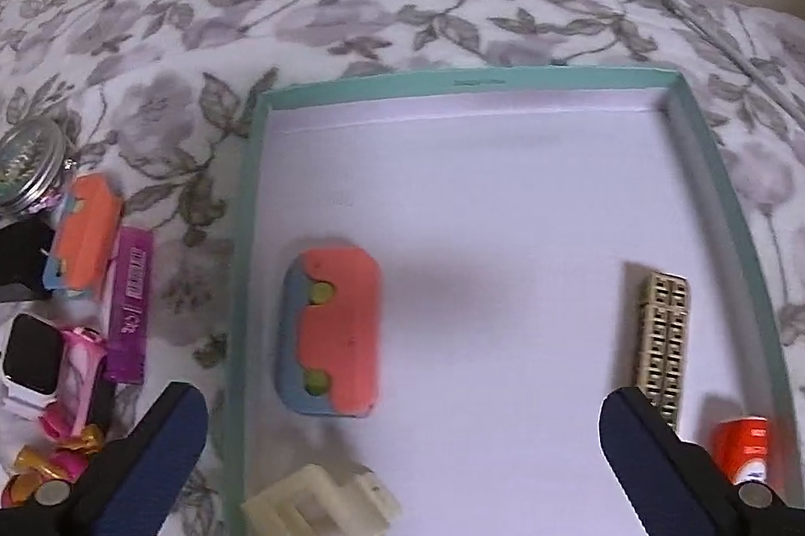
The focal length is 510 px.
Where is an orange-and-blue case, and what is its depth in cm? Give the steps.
Position in the image: (334, 329)
Endpoints: (325, 417), (331, 245)
Size in the image = √((331 - 325)² + (417 - 245)²) = 172 px
Real size ≈ 7.1 cm
Distance from the camera = focal length · real size / size in the image = 510 · 7.1 / 172 = 21.1 cm
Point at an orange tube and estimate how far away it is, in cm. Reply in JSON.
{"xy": [743, 448], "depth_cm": 16.0}
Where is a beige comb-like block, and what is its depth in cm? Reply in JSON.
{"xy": [663, 341], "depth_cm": 18.7}
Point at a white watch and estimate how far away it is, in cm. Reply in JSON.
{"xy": [31, 370], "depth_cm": 18.4}
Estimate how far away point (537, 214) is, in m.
0.235
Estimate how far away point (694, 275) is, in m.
0.215
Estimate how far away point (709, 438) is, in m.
0.180
